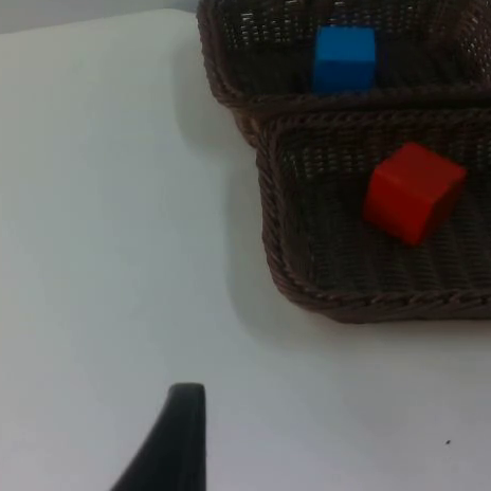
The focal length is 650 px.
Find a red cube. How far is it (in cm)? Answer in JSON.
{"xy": [413, 191], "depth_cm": 46.1}
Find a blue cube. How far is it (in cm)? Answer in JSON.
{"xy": [344, 57], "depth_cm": 56.0}
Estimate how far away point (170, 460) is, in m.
0.085
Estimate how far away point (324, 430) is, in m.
0.415
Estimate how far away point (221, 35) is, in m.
0.606
